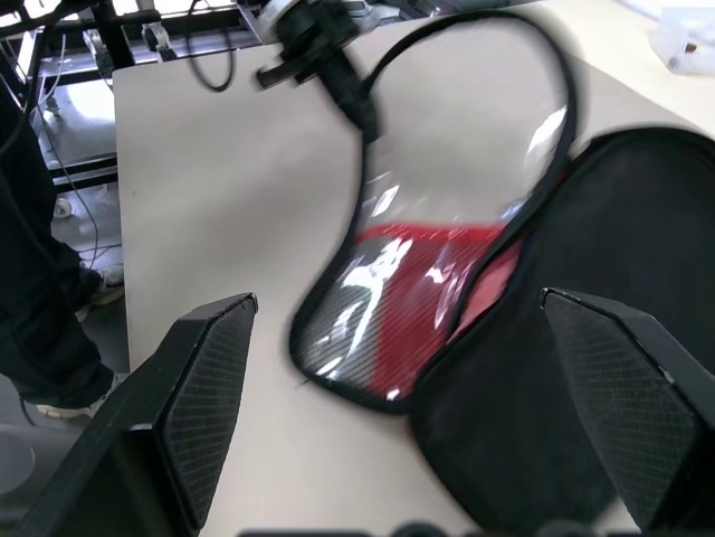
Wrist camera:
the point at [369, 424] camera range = 10.4 inches.
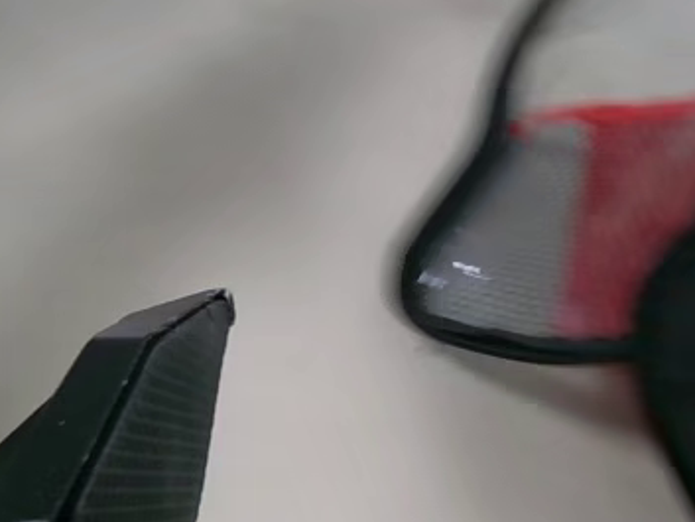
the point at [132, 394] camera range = 2.8 inches.
